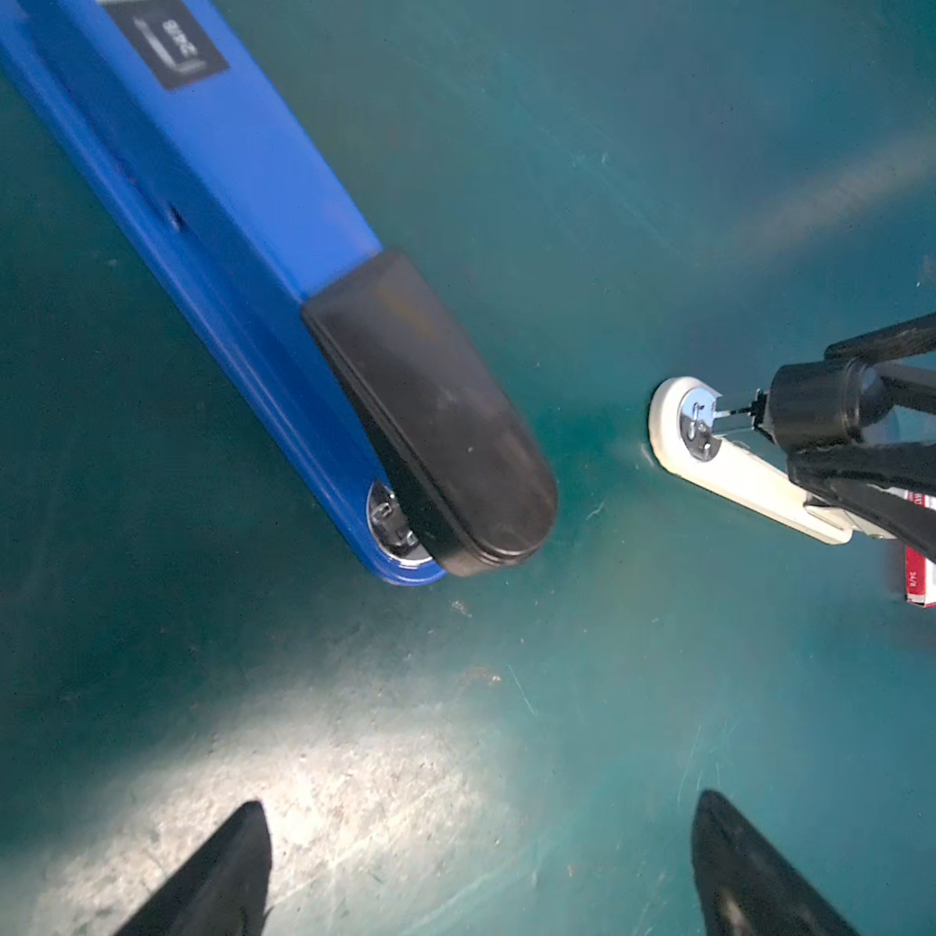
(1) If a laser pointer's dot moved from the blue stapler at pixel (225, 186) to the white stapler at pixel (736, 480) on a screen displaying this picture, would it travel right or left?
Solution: Right
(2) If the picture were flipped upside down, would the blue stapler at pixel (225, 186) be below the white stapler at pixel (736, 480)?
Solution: Yes
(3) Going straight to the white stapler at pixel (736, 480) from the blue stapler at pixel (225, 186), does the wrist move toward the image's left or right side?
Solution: Right
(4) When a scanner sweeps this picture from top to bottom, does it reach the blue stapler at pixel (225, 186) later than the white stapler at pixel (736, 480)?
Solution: No
